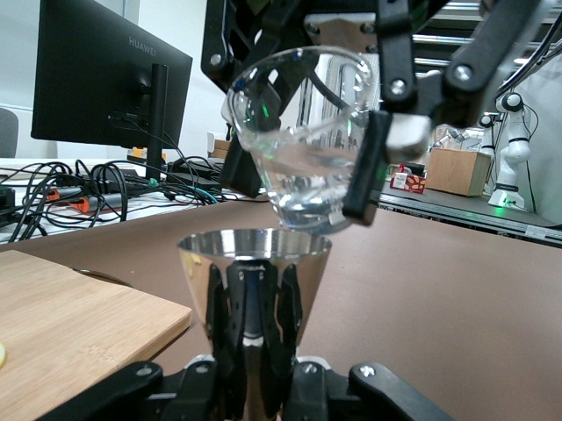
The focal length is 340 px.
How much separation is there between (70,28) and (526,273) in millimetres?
1084

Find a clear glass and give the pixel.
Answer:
(303, 131)

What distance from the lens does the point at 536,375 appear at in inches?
13.08

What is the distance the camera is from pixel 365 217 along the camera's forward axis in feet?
0.429

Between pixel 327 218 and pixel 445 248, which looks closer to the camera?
pixel 327 218

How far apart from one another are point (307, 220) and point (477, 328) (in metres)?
0.367

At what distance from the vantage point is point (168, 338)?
11.25 inches

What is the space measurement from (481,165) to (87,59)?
265.7cm

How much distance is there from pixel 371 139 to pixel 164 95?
92.8 centimetres

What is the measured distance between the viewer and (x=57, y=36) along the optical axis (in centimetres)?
68.8

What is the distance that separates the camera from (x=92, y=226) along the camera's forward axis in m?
0.562

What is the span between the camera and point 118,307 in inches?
11.84

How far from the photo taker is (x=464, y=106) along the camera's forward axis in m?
0.131

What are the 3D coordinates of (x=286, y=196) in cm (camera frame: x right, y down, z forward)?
(0.1, -0.8, 15.6)

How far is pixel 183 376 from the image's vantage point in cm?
10.7

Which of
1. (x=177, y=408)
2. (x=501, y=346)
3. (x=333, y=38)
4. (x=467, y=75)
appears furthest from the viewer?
(x=501, y=346)

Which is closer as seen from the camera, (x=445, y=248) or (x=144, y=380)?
(x=144, y=380)

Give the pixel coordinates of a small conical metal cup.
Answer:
(255, 259)

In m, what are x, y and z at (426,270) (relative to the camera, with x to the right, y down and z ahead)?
(0.256, 0.102, 0.610)
